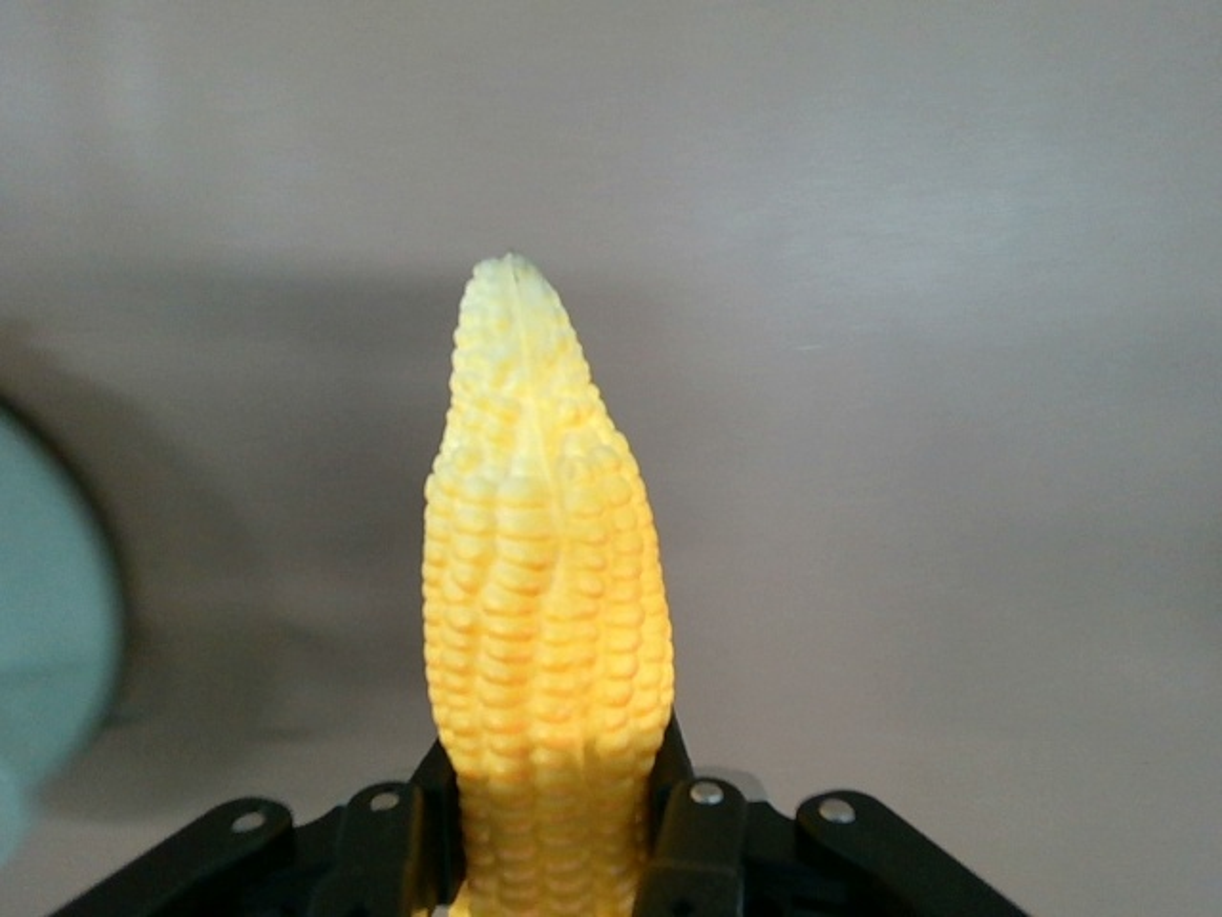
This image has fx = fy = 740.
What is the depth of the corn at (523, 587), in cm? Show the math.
Real span ≈ 3.8 cm
Opposite edges: (424, 592), (661, 582)
Span in pixels = √((661 - 424)² + (592 - 582)²) = 237 px
Distance from the camera = focal length × real span / span in pixels = 740 × 3.8 / 237 = 11.9 cm
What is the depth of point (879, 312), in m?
0.316
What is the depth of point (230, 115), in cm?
30.7
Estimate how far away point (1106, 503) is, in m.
0.332
